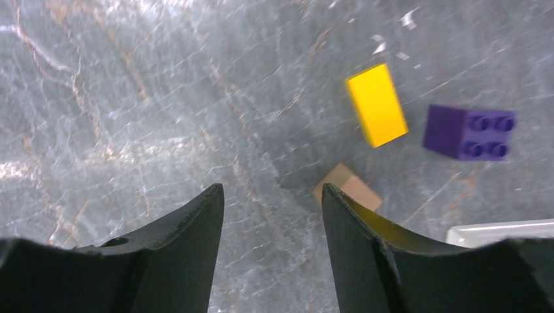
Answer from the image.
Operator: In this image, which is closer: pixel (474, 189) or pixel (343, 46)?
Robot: pixel (343, 46)
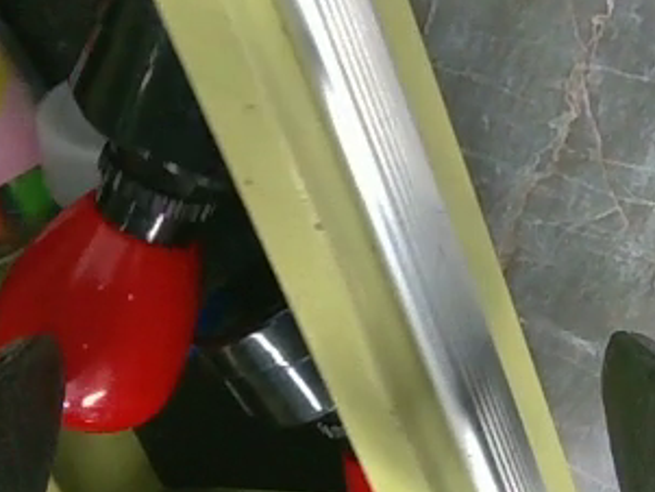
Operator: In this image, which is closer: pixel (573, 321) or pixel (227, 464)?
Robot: pixel (573, 321)
